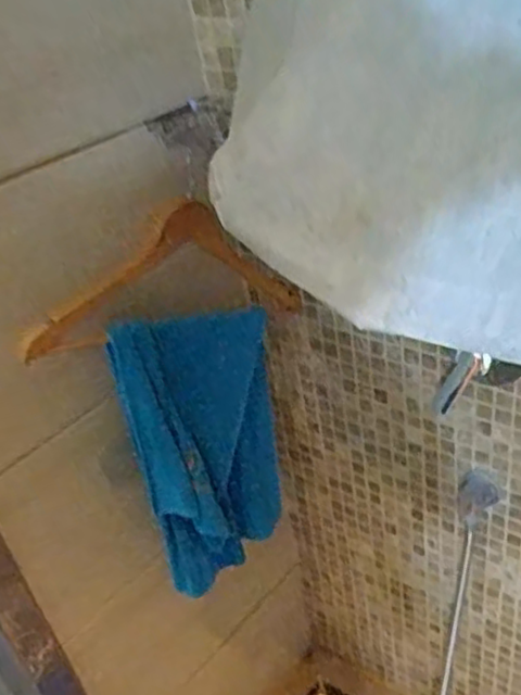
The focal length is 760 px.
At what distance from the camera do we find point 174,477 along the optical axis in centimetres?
103.0

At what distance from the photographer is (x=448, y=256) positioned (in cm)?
65.3

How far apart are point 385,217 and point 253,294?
475mm

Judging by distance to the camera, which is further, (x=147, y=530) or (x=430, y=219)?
(x=147, y=530)

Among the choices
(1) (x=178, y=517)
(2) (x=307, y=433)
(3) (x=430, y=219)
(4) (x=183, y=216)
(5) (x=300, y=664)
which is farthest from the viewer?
(5) (x=300, y=664)

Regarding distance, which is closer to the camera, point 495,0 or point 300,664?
point 495,0

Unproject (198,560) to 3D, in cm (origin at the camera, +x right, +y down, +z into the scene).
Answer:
(-9.1, 31.4, 110.3)

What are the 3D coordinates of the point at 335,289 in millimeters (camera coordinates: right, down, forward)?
(70, -51, 706)

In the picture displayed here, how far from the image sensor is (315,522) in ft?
4.51

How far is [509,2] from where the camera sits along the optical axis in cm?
57.1

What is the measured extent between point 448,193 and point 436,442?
53.3 cm

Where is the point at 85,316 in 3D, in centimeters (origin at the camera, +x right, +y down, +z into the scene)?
(-18.4, -2.8, 85.6)

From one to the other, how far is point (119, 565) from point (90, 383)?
34.0 centimetres

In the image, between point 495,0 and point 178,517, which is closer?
point 495,0

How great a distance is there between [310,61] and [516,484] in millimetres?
649

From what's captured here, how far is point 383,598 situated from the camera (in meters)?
1.37

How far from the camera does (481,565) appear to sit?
3.754 feet

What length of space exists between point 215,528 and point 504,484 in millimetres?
419

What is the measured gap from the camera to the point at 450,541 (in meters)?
1.17

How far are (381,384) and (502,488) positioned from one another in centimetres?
22.9

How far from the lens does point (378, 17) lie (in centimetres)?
59.6

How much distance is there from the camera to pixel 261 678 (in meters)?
1.47

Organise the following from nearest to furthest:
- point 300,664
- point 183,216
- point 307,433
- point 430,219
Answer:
point 430,219 < point 183,216 < point 307,433 < point 300,664
